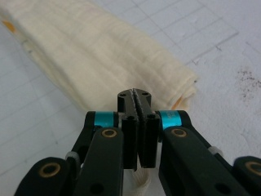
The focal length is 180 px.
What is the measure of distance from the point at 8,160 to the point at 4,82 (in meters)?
0.066

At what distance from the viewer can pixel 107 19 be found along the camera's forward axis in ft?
0.514

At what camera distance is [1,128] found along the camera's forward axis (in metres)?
0.124

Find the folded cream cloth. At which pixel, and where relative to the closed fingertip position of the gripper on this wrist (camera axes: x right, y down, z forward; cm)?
(104, 53), offset (-1.8, -4.1, 2.2)

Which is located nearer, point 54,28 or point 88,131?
point 88,131

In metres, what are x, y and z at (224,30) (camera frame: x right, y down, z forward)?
(0.078, -0.056, 0.154)

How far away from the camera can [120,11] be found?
169 mm

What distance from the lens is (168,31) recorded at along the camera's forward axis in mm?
156

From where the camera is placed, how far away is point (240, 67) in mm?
139

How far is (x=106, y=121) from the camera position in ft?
0.268

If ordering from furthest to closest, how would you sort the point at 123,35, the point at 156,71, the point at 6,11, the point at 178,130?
1. the point at 6,11
2. the point at 123,35
3. the point at 156,71
4. the point at 178,130

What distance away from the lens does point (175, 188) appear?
0.216 ft

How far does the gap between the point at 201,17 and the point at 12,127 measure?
0.591ft

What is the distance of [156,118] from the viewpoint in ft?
0.257

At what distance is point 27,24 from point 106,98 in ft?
0.381

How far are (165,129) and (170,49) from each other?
0.092 meters

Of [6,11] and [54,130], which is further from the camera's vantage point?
[6,11]

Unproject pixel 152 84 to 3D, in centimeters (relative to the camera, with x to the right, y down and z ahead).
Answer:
(1.3, -0.9, 11.4)
